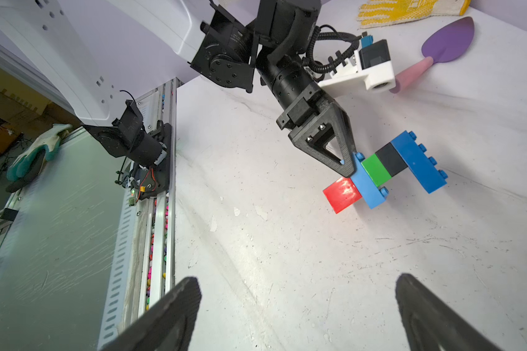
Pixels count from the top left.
Taken left-right from the claw, the green brick is located 0.092 metres right.
Along the tool axis, the green brick sits beyond the tool tip by 0.153 metres.
